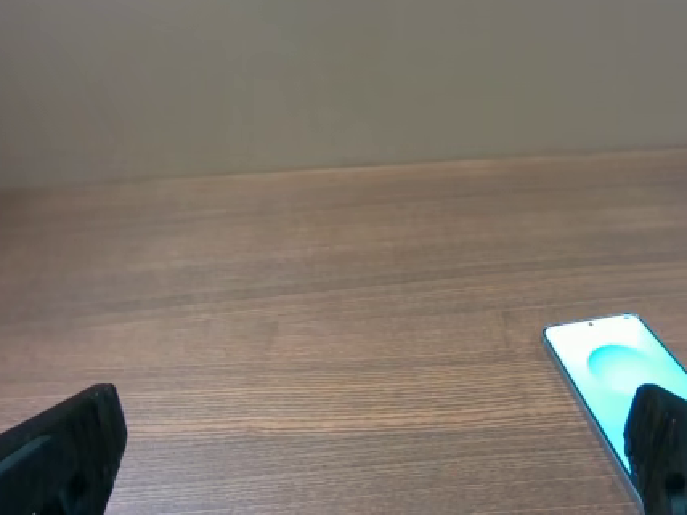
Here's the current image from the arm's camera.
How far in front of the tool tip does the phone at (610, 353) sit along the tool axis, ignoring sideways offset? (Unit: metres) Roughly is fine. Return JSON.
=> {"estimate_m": 0.19}
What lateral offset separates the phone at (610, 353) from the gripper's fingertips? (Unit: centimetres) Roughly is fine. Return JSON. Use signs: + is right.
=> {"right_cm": 14}
